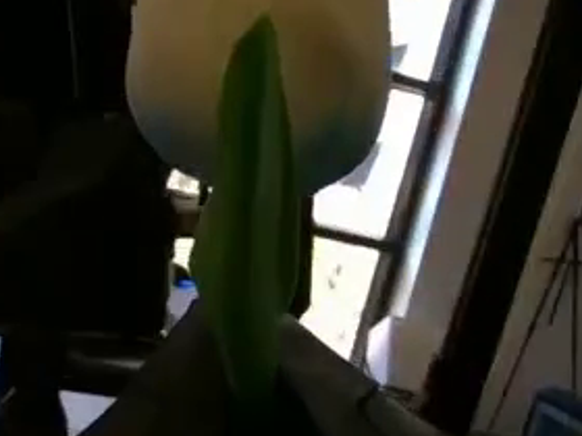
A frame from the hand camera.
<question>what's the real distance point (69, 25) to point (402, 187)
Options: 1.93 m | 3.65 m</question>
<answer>3.65 m</answer>
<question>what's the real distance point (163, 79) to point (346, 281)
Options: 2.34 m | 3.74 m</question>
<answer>3.74 m</answer>
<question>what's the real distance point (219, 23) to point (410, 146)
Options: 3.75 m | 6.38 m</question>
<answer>3.75 m</answer>
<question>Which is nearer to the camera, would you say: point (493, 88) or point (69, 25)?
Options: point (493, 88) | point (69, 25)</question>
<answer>point (69, 25)</answer>
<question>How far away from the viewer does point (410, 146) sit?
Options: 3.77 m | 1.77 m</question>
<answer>3.77 m</answer>
